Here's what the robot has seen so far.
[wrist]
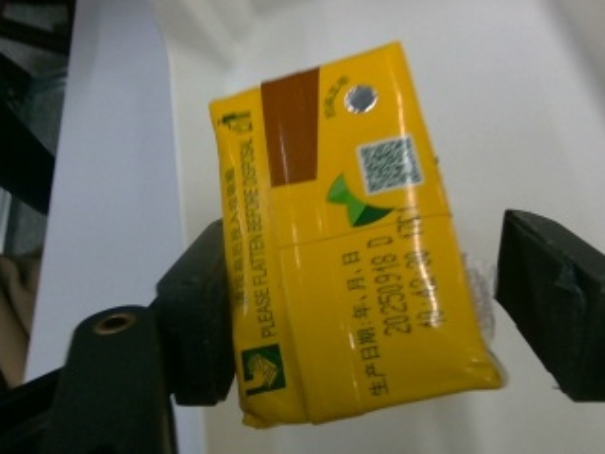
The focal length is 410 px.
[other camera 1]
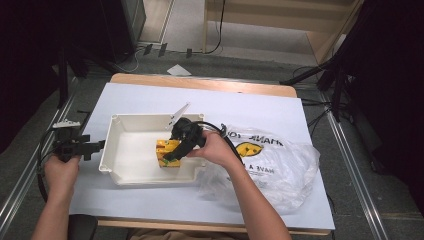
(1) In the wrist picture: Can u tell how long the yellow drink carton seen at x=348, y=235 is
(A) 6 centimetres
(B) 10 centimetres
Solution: A
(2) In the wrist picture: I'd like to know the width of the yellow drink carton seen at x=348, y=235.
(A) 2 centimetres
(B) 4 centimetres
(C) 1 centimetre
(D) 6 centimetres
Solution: B
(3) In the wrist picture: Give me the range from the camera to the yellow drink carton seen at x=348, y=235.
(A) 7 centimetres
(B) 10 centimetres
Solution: A
